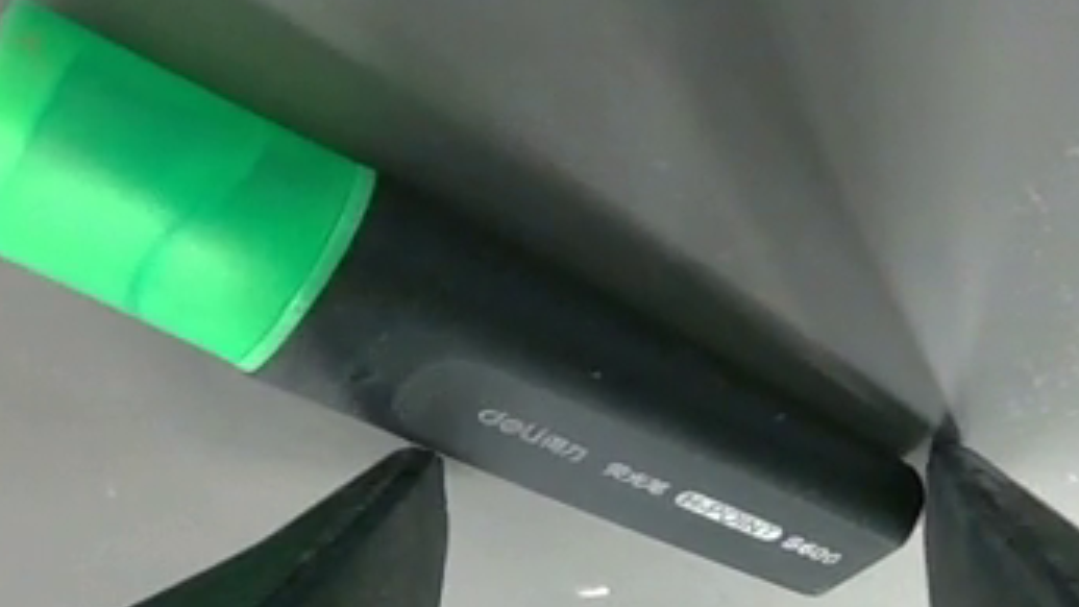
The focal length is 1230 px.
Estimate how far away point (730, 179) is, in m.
0.118
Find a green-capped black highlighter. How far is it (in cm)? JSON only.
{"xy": [86, 164], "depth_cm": 10.5}
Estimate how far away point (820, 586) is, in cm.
15.2
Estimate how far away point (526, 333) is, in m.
0.121
